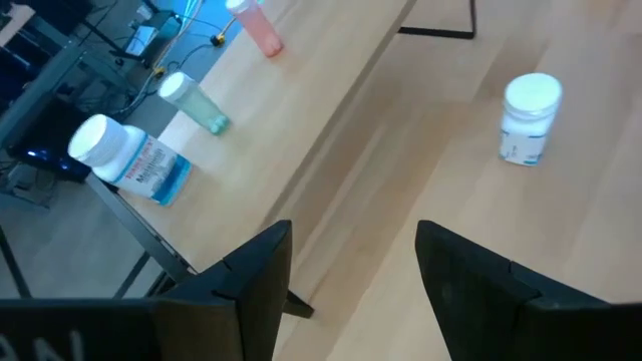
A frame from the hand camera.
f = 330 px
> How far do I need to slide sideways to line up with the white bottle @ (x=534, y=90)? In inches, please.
6.4 in to the right
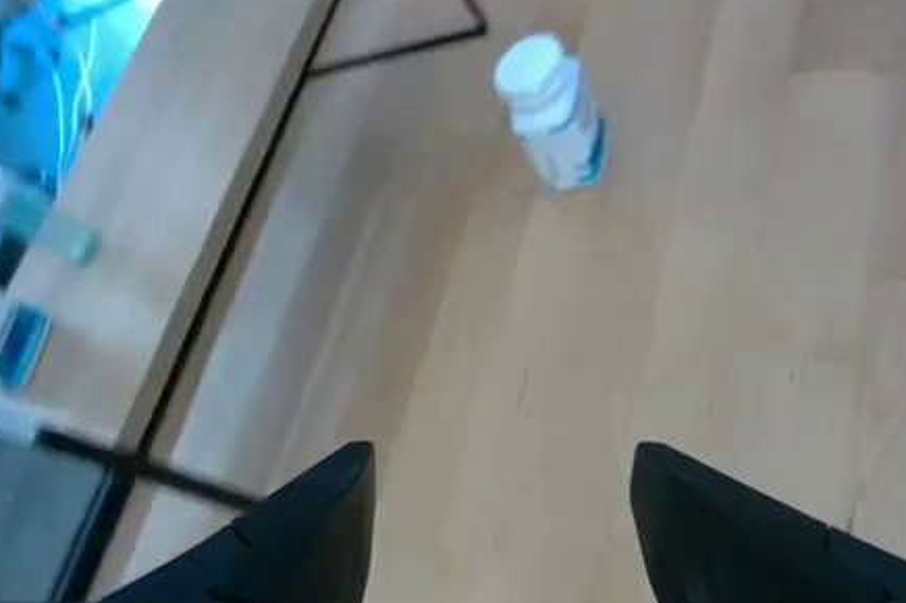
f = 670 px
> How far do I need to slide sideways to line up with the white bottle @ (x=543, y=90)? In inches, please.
1.7 in to the right
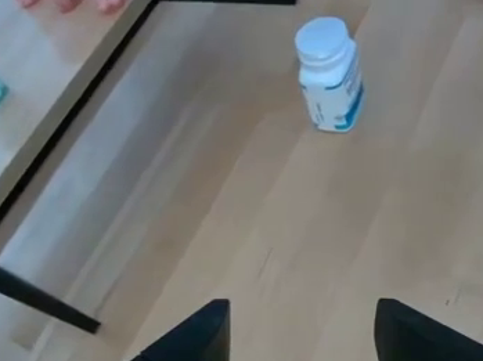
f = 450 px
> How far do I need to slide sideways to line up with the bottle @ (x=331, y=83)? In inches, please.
1.7 in to the right
